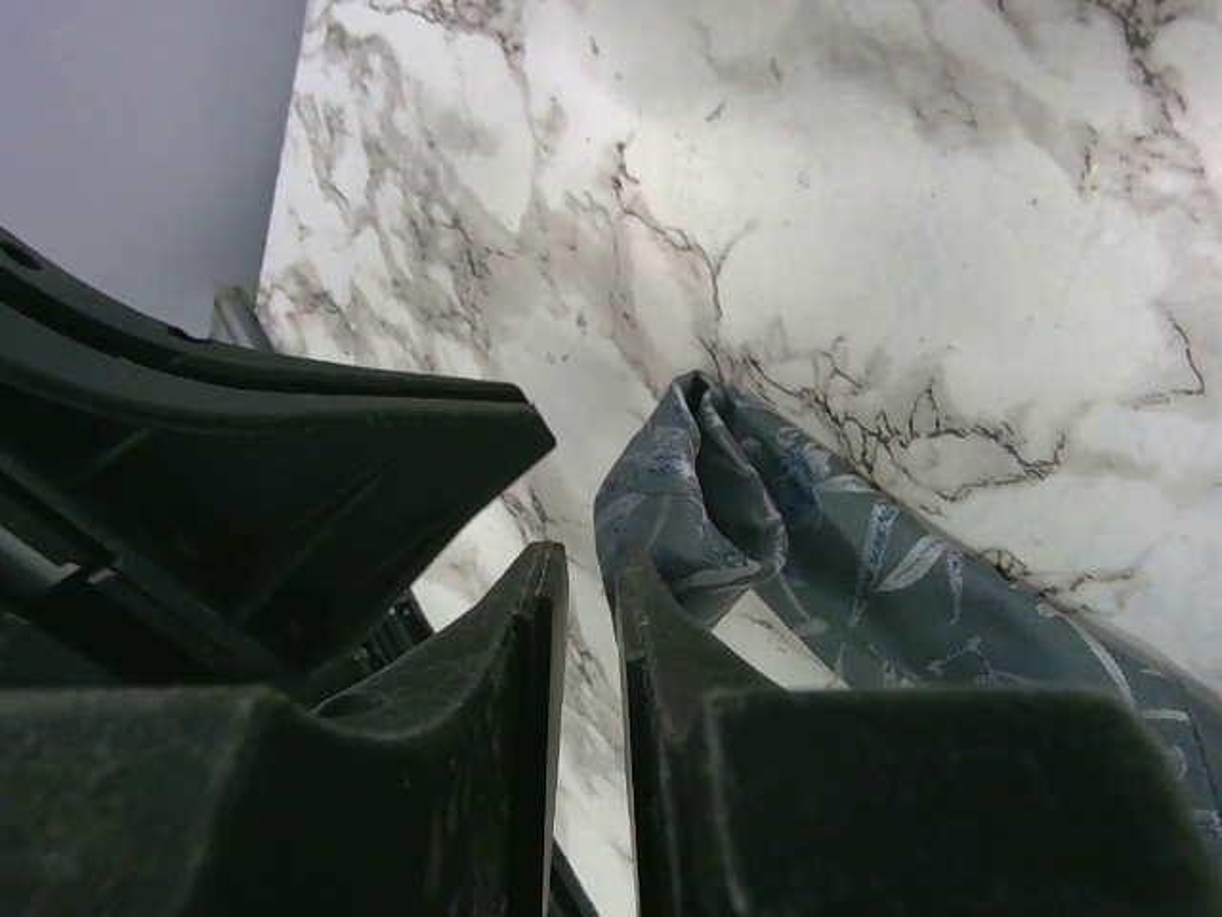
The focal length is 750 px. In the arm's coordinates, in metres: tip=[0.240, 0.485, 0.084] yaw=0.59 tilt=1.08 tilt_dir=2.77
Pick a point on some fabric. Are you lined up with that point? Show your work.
Fabric: at (736, 505)
Spot straight below the gripper: (782, 525)
Gap right in the image ≈ 0.008 m (measured in the arm's xy plane; from this camera angle, the point appears left of the landing spot)
Gap up in the image ≈ 0.008 m
Image right, in the arm's axes = (cos(yaw), sin(yaw)) = (cos(0.59), sin(0.59)) = (0.831, 0.556)
Image up, in the arm's axes = (-sin(yaw), cos(yaw)) = (-0.556, 0.831)
Move = gap right × image right + gap up × image up = 0.008 × (0.831, 0.556) + 0.008 × (-0.556, 0.831) = (0.002, 0.011) m
Goal = tip + move = (0.240, 0.485) + (0.002, 0.011) = (0.242, 0.496) m
Distance to move = √(0.002² + 0.011²) = 0.011 m
Lined up (within 0.02 m)? 0.011 < 0.02, so yes
